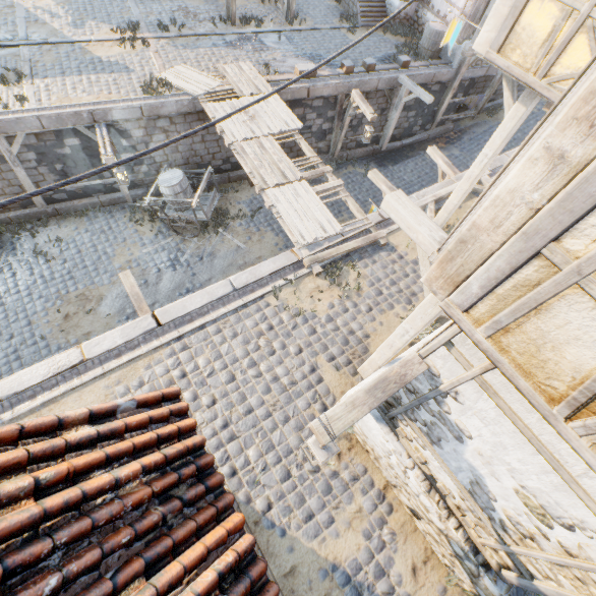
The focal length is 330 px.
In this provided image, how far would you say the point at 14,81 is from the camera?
10072 millimetres

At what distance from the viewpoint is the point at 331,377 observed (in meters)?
6.67

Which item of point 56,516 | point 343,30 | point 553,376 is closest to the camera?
point 56,516

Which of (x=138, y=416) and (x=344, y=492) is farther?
(x=344, y=492)

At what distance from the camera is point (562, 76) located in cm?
513

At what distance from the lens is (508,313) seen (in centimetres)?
247

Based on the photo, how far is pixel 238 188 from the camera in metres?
13.6

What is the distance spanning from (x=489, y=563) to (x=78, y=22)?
19605 millimetres

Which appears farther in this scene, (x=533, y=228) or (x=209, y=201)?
(x=209, y=201)

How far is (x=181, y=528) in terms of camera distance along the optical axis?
2415 millimetres

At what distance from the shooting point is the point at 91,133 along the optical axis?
408 inches

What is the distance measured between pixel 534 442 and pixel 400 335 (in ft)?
7.32

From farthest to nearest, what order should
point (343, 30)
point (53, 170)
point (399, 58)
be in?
1. point (343, 30)
2. point (399, 58)
3. point (53, 170)

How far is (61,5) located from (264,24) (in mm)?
8102

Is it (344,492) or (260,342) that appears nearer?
(344,492)

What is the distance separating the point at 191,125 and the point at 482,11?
40.2 ft

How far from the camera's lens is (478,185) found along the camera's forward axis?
10203 millimetres

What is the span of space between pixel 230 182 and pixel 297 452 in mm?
11300

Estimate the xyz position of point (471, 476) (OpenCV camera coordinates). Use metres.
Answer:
(2.19, 2.25, 4.15)

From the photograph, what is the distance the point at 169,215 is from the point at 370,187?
880cm

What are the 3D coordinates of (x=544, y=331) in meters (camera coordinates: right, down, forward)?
(1.74, 0.23, 2.34)

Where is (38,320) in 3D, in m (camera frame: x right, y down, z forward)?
(-7.87, 0.69, 9.67)

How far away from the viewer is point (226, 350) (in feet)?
21.8
